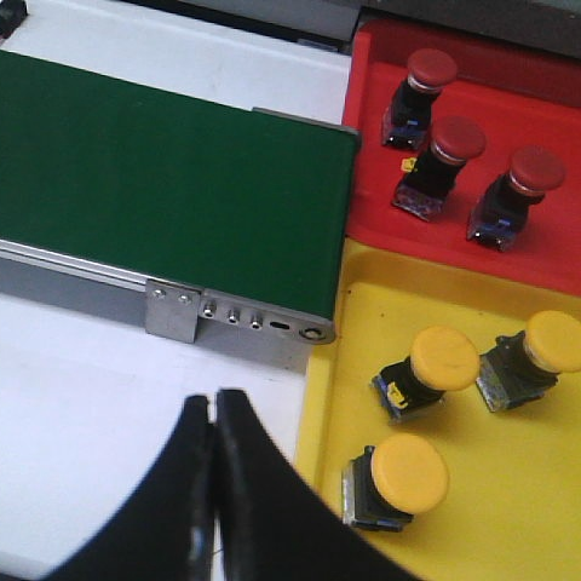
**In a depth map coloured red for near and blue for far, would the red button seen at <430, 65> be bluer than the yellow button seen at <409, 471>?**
yes

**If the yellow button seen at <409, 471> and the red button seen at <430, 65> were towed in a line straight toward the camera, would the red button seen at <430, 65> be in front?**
no

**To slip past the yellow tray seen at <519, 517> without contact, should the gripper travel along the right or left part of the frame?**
left

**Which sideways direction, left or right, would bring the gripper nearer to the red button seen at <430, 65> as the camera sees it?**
right

